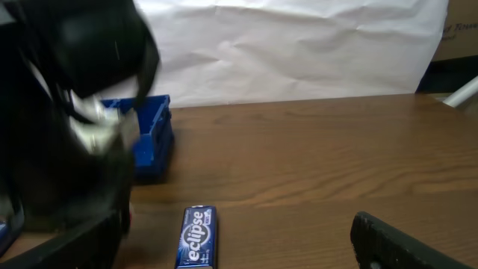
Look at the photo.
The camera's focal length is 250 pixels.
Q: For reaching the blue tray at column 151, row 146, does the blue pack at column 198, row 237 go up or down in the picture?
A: Up.
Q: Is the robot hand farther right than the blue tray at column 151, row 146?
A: Yes.
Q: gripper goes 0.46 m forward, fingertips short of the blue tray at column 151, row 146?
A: No.
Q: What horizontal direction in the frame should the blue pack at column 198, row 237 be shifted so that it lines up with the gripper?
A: Right.
